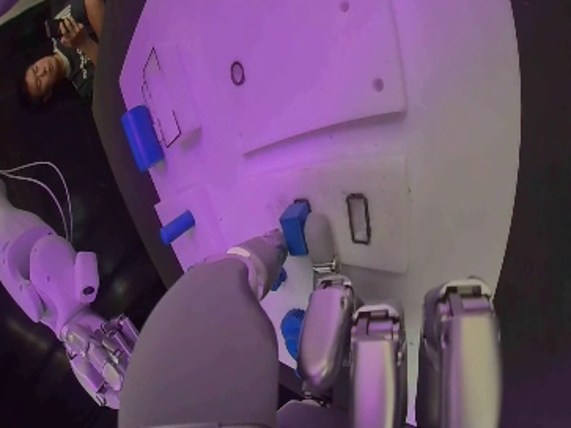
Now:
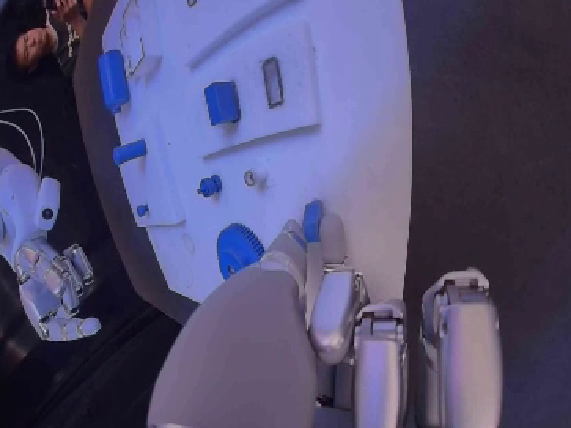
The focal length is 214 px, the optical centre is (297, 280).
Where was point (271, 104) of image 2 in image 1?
[355, 239]
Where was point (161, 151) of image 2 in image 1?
[211, 224]
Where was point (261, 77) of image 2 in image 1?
[344, 209]
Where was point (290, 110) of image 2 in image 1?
[377, 254]
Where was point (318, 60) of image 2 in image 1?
[413, 204]
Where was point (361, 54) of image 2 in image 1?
[461, 211]
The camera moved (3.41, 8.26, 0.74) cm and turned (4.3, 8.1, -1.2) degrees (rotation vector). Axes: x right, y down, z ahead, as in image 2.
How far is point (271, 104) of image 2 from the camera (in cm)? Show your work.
Match in image 1: (355, 239)
Lens distortion: too large to triangulate
Depth ≈ 12.0 cm
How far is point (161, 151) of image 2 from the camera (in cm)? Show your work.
Match in image 1: (211, 224)
Lens distortion: too large to triangulate
Depth ≈ 19.2 cm
